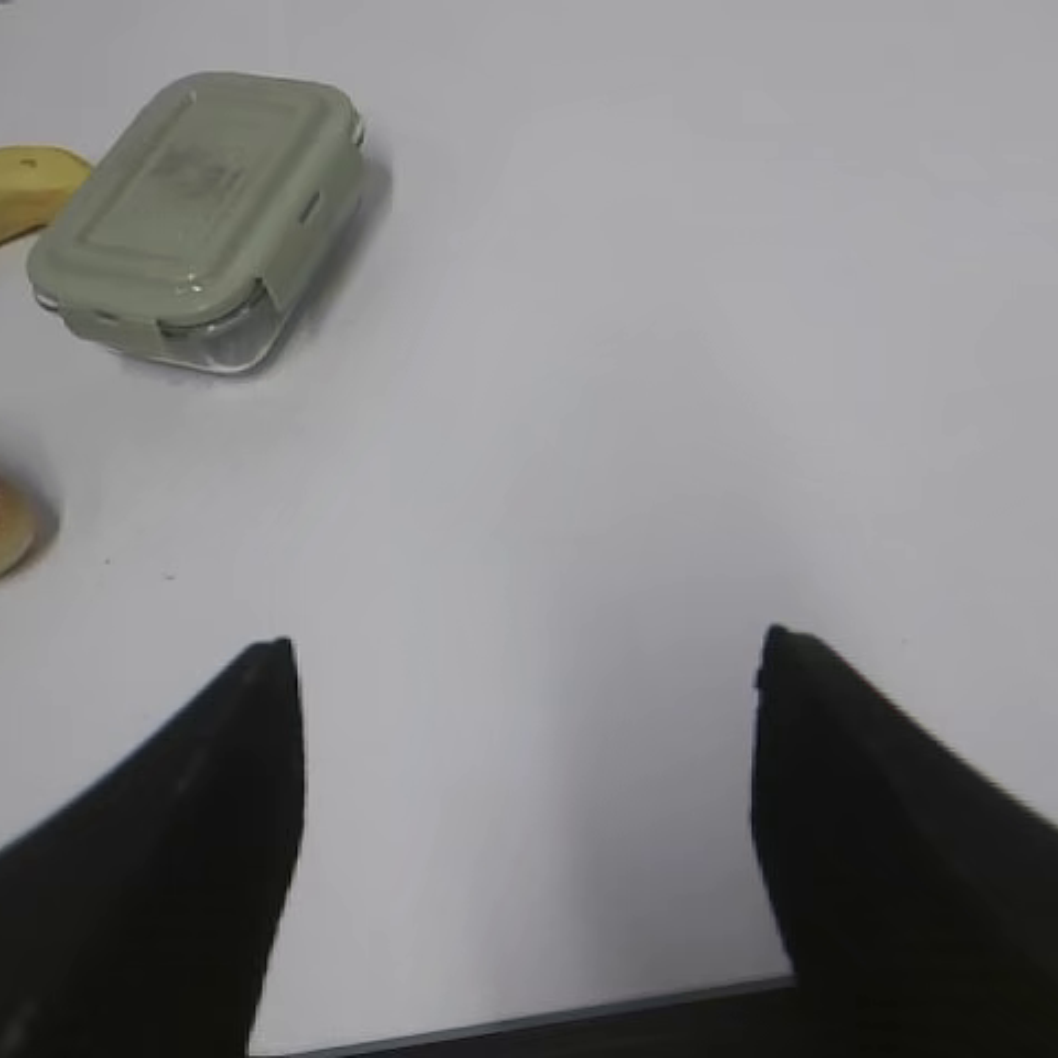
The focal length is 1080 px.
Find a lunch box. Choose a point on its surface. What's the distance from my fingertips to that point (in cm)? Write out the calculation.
Where the fingertips would meet: pixel (525, 716), depth ≈ 12.1 cm
Lunch box: pixel (199, 214), depth ≈ 42.9 cm
Forward = object depth − fingertip depth = 42.9 − 12.1 = 30.8 cm
Right of the fingertips ≈ -13.2 cm
Down from the fingertips ≈ -13.4 cm
Total distance = √(forward² + right² + down²) = √(30.8² + (-13.2)² + (-13.4)²) = 36.1 cm
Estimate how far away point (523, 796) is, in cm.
34.3
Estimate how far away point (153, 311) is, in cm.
40.7
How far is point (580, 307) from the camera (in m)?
0.456
